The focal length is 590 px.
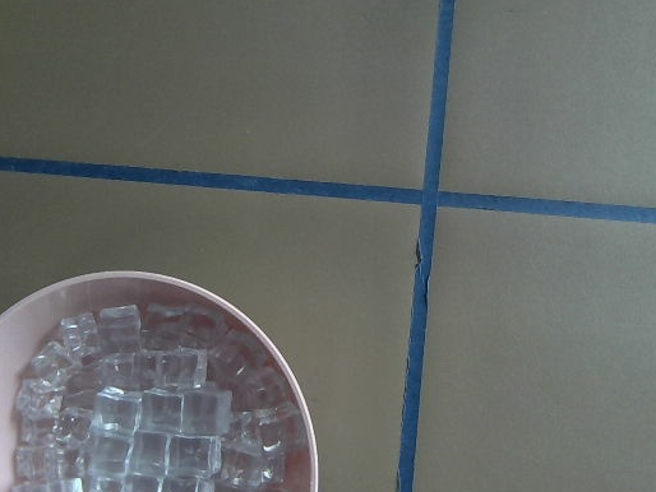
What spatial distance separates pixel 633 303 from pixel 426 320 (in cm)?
13.3

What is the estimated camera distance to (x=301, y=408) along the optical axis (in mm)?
295

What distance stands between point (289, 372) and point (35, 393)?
163 millimetres

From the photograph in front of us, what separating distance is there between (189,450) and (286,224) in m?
0.15

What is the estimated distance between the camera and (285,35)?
1.353ft

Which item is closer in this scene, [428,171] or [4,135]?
[428,171]

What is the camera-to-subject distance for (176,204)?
406 millimetres

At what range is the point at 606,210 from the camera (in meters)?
0.38

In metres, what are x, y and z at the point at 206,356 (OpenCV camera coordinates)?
(-0.072, 0.065, 0.346)

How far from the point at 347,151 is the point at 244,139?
2.81 inches

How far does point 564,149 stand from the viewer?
1.275ft

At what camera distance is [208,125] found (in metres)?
0.41

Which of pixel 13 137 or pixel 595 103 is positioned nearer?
pixel 595 103

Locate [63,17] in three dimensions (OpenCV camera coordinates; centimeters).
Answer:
(-18.8, -16.3, 42.7)

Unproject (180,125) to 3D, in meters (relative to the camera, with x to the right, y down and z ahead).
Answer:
(-0.102, -0.083, 0.412)

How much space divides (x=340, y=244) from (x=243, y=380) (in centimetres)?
11.2

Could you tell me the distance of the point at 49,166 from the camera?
41.7 cm

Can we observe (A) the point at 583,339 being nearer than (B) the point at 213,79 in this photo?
Yes

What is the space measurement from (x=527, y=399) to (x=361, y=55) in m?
0.25

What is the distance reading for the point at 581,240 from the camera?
0.38 m

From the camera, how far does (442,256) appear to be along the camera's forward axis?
38.8 cm
